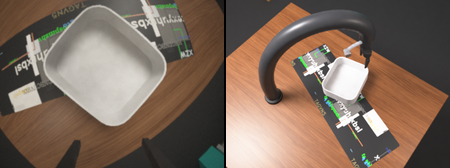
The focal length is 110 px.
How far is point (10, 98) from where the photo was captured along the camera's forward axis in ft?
0.821

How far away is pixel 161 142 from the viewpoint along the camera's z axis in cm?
113.0

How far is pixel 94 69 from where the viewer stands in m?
0.263

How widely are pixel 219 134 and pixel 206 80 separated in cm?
223.3

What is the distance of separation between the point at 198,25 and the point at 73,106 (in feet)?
1.588

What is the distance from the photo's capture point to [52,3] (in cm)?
23.2

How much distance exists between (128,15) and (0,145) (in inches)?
87.81

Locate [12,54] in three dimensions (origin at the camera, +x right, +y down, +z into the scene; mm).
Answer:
(-297, -95, 236)

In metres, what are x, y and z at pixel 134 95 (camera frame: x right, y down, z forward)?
(0.056, 0.027, 0.276)

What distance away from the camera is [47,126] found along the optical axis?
0.272 m

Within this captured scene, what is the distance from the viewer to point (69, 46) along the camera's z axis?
9.87 inches

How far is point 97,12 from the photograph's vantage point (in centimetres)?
21.3

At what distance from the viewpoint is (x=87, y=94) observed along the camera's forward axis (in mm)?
269

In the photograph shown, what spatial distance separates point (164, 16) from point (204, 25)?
0.628ft

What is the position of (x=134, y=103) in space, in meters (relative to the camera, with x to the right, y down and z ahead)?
(0.050, 0.042, 0.243)

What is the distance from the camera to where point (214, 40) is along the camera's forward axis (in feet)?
0.956

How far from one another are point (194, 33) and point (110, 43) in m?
0.288
